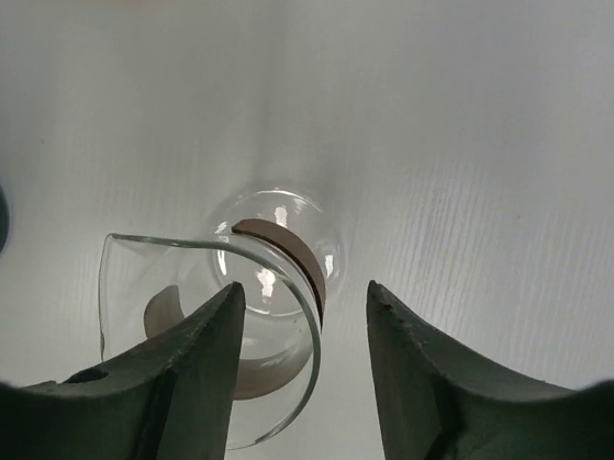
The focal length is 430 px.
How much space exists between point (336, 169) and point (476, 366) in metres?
0.18

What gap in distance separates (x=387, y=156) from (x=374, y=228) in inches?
1.70

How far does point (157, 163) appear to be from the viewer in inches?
10.30

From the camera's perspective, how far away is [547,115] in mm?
237

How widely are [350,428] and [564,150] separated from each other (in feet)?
0.71

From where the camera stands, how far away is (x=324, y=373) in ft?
0.90

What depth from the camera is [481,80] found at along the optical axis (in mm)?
237

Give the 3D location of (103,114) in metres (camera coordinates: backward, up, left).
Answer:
(-0.260, 0.069, 0.122)

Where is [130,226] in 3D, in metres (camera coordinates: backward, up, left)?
(-0.270, 0.002, 0.110)

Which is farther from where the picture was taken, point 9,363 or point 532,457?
point 9,363

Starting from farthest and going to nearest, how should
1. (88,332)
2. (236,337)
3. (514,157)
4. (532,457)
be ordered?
(88,332)
(514,157)
(236,337)
(532,457)

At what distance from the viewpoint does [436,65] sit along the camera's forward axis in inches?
9.37

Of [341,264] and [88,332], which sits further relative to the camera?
[88,332]

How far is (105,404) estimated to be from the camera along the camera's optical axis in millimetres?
48

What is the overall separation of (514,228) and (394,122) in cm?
9.4

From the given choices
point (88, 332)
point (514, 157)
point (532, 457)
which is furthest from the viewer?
point (88, 332)

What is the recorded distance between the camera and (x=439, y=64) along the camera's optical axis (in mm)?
238

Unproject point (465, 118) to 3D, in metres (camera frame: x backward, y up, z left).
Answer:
(-0.241, 0.063, -0.089)

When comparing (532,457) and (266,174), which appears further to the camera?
(266,174)

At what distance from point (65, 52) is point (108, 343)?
18.3 cm

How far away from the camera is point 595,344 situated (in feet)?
0.84

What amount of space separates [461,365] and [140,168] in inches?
9.20

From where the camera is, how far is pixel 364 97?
0.802 feet
